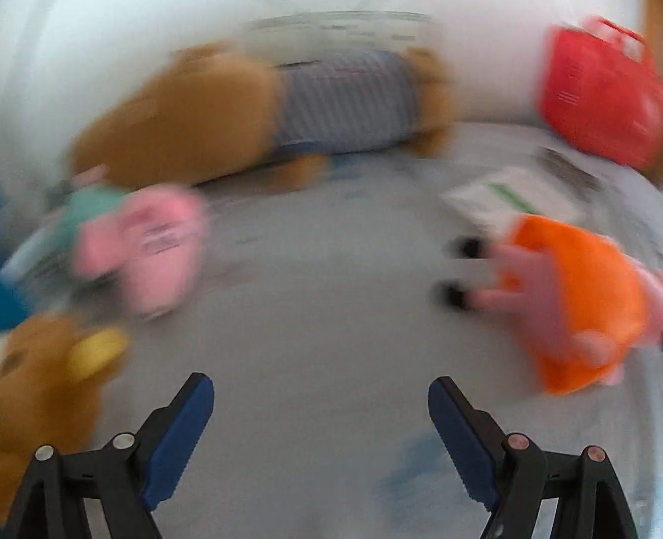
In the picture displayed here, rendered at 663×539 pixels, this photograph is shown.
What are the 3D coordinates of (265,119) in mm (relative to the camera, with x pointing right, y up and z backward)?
(-63, 149, -275)

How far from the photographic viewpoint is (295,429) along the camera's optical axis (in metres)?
0.178

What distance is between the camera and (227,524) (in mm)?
136

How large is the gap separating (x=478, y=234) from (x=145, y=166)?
1.104ft

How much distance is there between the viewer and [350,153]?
1.200 ft

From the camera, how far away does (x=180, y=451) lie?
2.88 inches

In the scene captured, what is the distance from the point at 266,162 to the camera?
31.5 cm

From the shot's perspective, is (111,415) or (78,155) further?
(78,155)

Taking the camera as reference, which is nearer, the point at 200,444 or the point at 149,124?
the point at 200,444

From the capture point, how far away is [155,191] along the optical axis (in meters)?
0.239

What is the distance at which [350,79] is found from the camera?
10.94 inches

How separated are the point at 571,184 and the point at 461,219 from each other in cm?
23.6

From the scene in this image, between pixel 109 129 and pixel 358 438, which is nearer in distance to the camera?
pixel 358 438

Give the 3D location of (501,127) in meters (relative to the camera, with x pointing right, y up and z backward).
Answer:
(0.291, 0.248, -0.432)

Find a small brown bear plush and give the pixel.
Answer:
[18,406]

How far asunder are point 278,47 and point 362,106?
0.165 metres

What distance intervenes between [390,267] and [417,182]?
12.8 centimetres

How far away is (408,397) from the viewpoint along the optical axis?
7.36 inches
